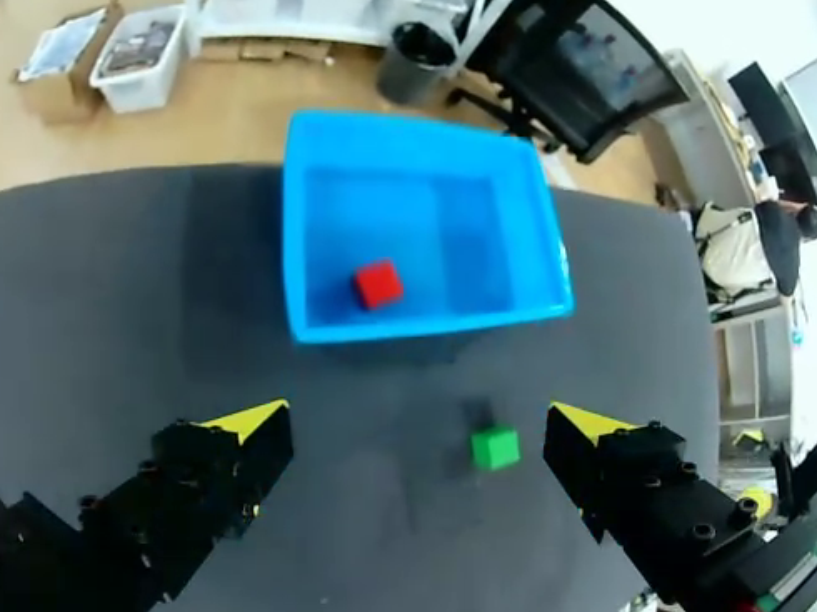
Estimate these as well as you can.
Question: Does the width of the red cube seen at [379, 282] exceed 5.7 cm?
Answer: no

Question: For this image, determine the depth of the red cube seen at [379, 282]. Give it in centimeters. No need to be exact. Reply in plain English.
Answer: The camera is 26 cm from the red cube seen at [379, 282].

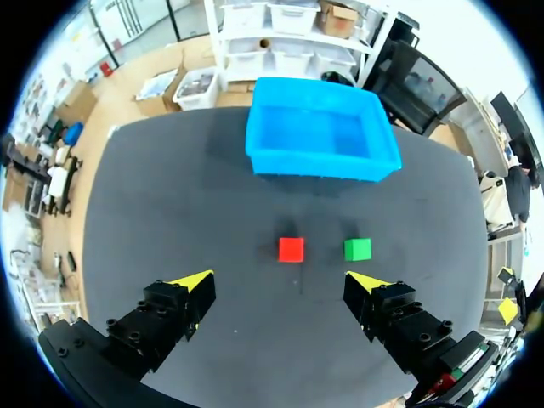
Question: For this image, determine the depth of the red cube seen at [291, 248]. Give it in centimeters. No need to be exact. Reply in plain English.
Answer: The camera is 22 cm from the red cube seen at [291, 248].

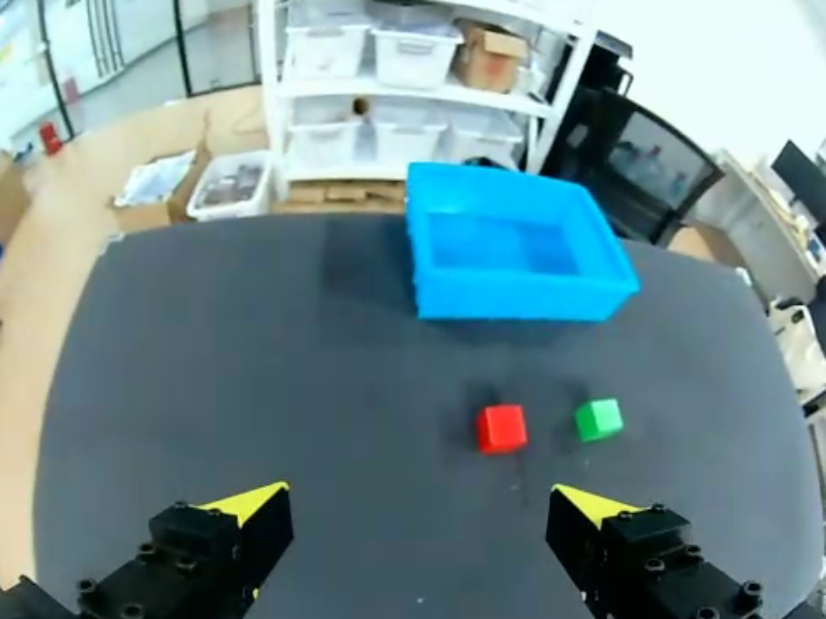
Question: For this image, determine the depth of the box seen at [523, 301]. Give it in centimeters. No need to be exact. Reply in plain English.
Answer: The camera is 32 cm from the box seen at [523, 301].

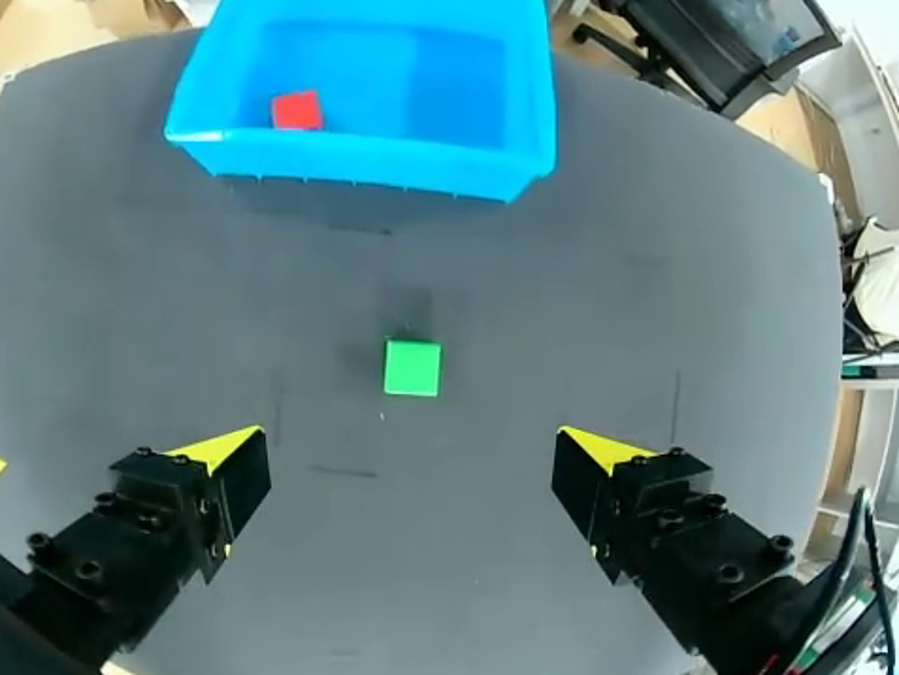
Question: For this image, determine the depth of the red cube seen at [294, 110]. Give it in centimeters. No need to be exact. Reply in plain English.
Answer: The camera is 23 cm from the red cube seen at [294, 110].

